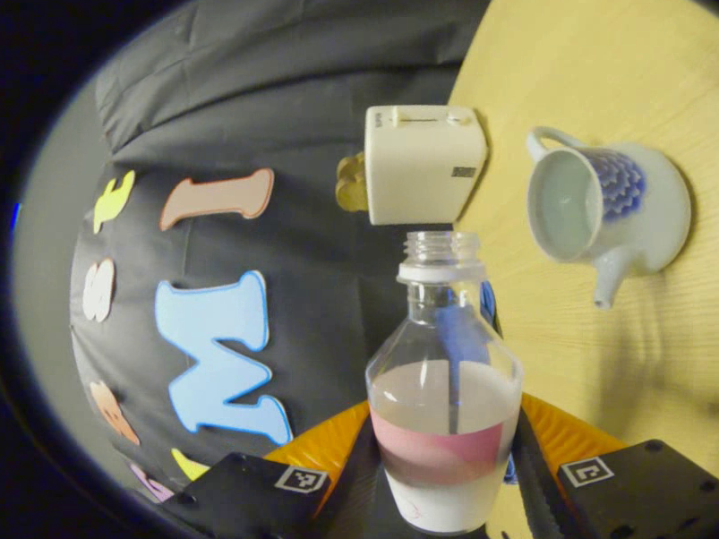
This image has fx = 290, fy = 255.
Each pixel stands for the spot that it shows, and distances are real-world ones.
Query: Now find how far pixel (264, 299) is from pixel (549, 103).
Result: around 53.8 cm
Query: If I'm looking through this camera, how far away is pixel (381, 185)?
Result: around 38.0 cm
Query: Say the depth of pixel (233, 274).
Result: around 53.9 cm
Query: What is the depth value of pixel (549, 103)?
Result: around 16.6 cm
Query: What is the true 3D distance from pixel (381, 185) to pixel (523, 177)?
Result: around 19.1 cm
Query: Please estimate how far pixel (677, 294) lies from pixel (210, 295).
Result: around 66.1 cm
Query: So how far away from us is pixel (264, 299) in this picture?
Result: around 52.1 cm
Query: How much distance separates the camera from pixel (210, 295)?
Result: around 53.3 cm
